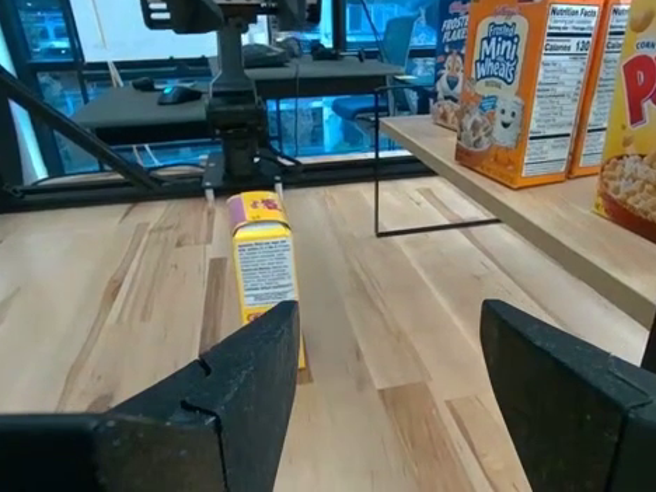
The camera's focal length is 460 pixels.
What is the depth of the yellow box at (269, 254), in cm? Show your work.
Real size ≈ 3.9 cm
Edges: (235, 259), (293, 252)
Size in pixels = √((293 − 235)² + (259 − 252)²) = 58 px
Distance from the camera = focal length × real size / size in pixels = 460 × 3.9 / 58 = 30.9 cm
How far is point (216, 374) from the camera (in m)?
0.068
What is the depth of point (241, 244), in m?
0.297
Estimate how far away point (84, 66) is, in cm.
308.8
